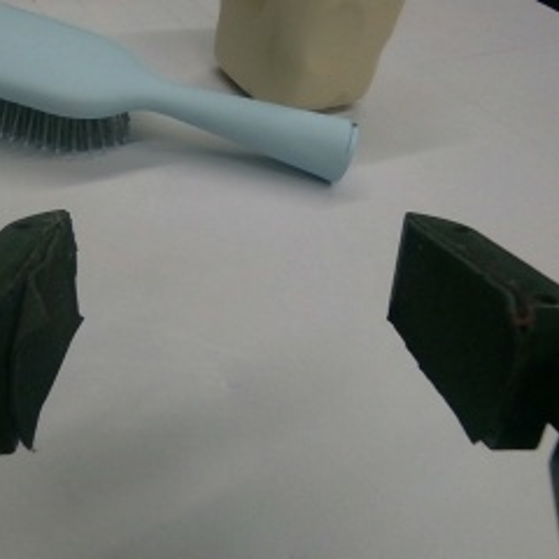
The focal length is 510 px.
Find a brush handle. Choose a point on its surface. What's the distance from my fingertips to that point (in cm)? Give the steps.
Where the fingertips would meet: at (232, 258), depth ≈ 10.8 cm
Brush handle: at (306, 138), depth ≈ 23.9 cm
Ahead = object depth − fingertip depth = 23.9 − 10.8 = 13.1 cm
Right of the fingertips ≈ 4.1 cm
Down from the fingertips ≈ -6.2 cm
Distance = √(ahead² + right² + down²) = √(13.1² + 4.1² + (-6.2)²) = 15.1 cm
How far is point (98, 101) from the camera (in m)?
0.22
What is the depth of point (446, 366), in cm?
9.2
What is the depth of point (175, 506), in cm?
14.2
